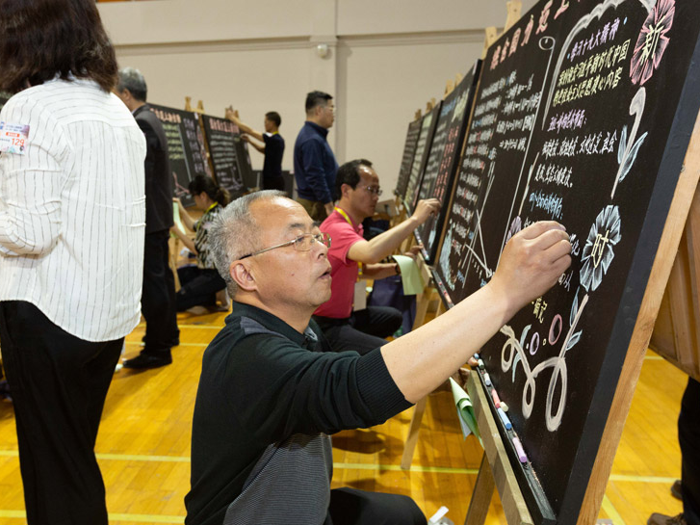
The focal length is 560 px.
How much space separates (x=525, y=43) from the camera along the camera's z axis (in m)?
1.73

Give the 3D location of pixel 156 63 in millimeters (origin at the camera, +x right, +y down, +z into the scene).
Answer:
(-3467, -3569, 9912)

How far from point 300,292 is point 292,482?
1.31ft

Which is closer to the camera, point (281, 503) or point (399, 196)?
point (281, 503)

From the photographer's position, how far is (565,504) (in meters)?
0.82

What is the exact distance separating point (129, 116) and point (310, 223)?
0.79 meters

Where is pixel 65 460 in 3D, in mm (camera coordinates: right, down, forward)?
(-817, 570, 1597)

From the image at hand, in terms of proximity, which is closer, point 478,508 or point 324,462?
point 324,462

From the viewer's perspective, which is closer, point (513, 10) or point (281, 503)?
point (281, 503)

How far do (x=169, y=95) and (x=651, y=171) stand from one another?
10.3 metres

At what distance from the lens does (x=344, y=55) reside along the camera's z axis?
30.8ft

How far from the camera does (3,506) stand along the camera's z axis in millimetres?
2284

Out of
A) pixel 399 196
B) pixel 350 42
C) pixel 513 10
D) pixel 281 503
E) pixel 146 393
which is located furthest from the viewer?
pixel 350 42

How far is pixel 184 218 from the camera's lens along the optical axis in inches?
206

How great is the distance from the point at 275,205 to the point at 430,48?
865 centimetres

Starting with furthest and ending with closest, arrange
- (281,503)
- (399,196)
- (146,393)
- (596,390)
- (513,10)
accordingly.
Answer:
(399,196)
(146,393)
(513,10)
(281,503)
(596,390)

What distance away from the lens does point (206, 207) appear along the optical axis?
4.82 m

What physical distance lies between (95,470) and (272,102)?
8.80 metres

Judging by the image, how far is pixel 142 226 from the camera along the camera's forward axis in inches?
71.1

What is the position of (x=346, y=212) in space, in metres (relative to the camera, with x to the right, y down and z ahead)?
(-0.02, -0.26, 2.86)

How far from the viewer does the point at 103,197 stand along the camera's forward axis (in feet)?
5.17

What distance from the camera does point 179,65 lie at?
9855mm

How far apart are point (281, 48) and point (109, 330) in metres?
8.79
